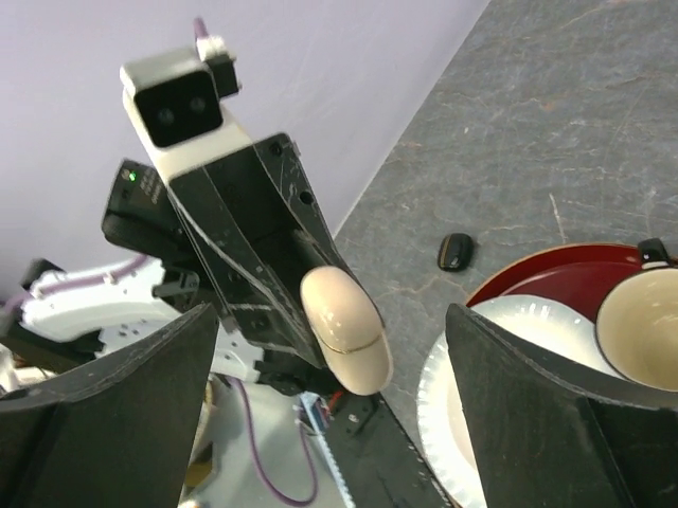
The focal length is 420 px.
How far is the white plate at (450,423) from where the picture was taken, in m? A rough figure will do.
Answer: approximately 0.43 m
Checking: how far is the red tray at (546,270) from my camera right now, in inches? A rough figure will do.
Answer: approximately 17 in
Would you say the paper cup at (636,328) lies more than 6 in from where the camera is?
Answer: yes
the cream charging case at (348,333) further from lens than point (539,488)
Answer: yes
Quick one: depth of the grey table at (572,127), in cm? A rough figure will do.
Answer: approximately 49 cm
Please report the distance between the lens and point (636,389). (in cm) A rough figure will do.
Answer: approximately 7 cm
